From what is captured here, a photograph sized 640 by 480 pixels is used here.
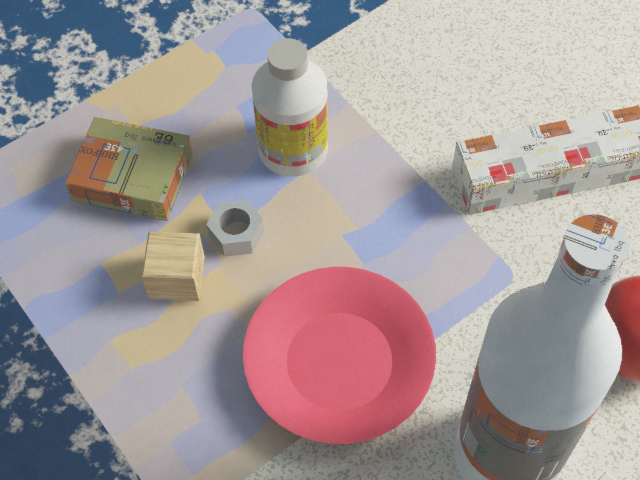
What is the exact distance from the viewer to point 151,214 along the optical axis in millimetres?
851

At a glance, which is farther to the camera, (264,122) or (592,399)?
(264,122)

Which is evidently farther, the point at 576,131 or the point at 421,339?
the point at 576,131

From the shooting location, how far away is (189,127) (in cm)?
90.2

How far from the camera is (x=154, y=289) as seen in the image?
803 mm

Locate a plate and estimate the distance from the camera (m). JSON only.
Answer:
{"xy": [339, 355], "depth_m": 0.789}

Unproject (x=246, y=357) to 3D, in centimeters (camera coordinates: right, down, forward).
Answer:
(-5.4, 8.6, 77.1)

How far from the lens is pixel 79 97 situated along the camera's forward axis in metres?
1.98

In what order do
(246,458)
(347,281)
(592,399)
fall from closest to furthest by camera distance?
(592,399), (246,458), (347,281)

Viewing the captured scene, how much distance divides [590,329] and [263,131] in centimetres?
37.0

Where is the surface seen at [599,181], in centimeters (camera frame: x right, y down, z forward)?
(22.7, -4.7, 85.5)

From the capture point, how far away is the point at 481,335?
800 mm

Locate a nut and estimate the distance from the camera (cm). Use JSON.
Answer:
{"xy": [231, 215], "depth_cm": 84.4}

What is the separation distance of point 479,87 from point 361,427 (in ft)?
1.10

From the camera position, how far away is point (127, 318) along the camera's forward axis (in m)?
0.81

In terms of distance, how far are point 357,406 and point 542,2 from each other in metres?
0.43

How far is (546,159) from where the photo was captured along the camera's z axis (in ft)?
2.73

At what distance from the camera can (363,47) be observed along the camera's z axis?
94.4 cm

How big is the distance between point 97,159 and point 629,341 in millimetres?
434
